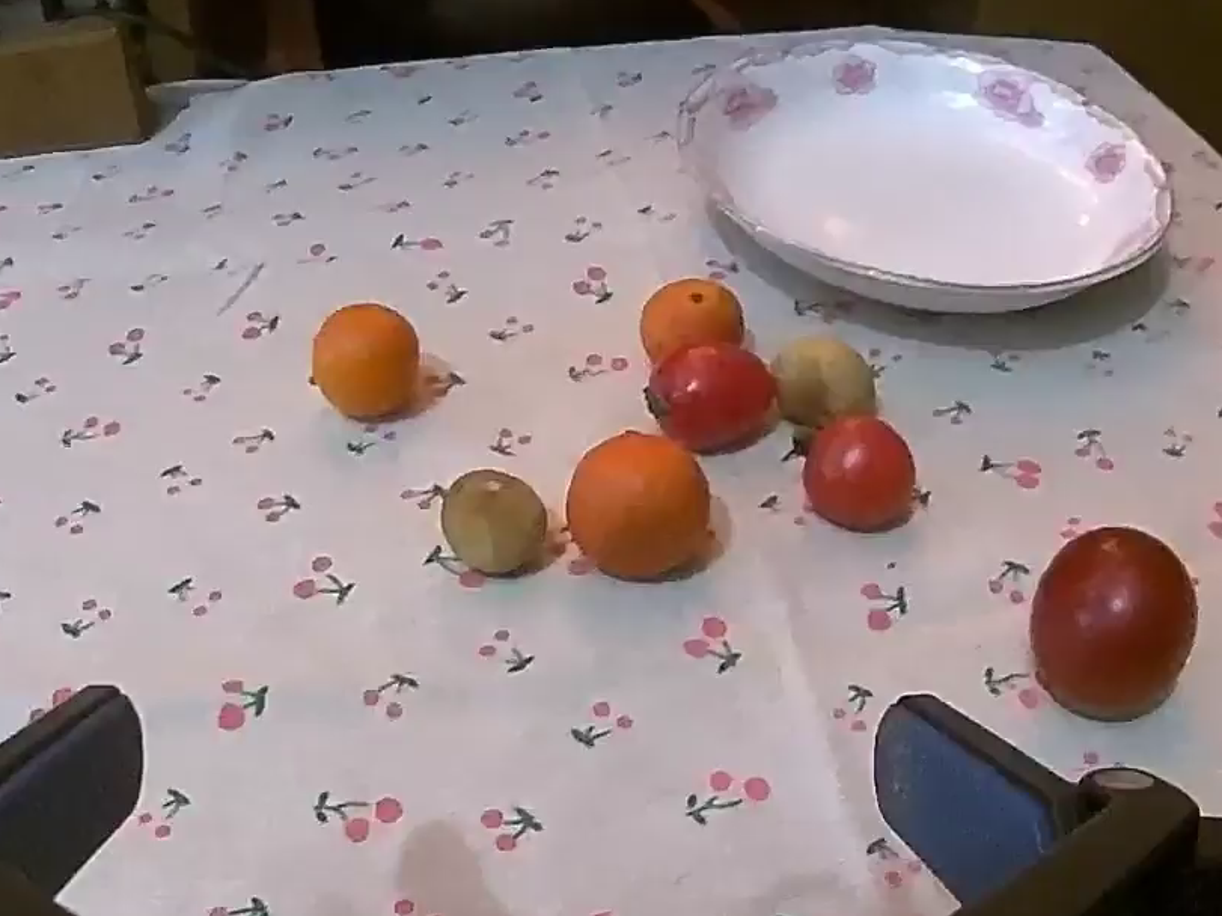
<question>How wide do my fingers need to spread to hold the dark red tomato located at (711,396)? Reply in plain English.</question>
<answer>Looks like 3.5 cm.</answer>
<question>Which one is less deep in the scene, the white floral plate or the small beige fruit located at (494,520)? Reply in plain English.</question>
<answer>The small beige fruit is the nearer one.</answer>
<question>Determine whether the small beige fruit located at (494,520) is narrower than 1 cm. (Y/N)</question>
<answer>N</answer>
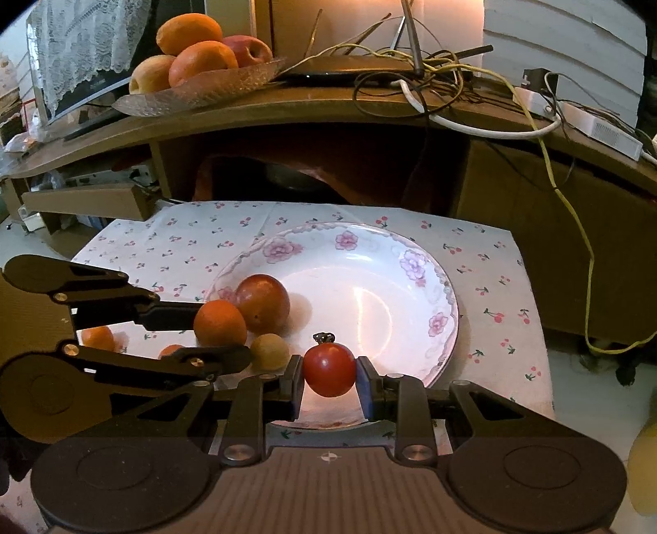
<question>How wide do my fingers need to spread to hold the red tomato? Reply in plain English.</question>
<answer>Looks like 2.7 cm.</answer>
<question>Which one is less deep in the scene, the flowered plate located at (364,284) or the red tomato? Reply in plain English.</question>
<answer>The red tomato is the nearer one.</answer>
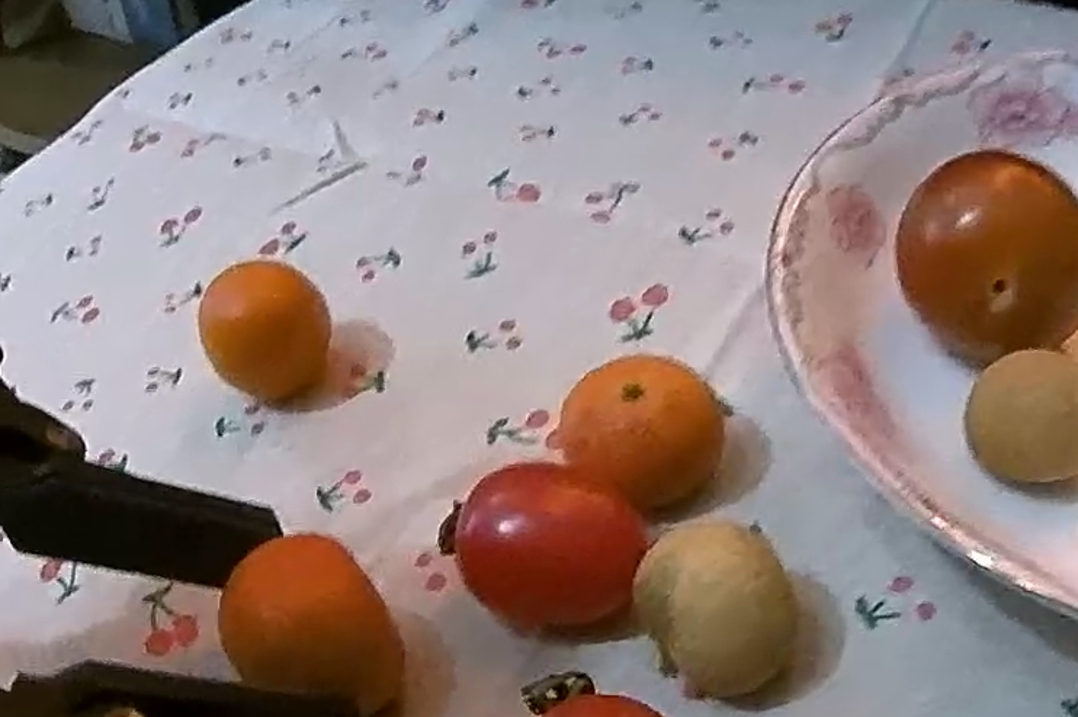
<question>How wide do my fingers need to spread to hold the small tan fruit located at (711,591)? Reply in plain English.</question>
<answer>Looks like 2.4 cm.</answer>
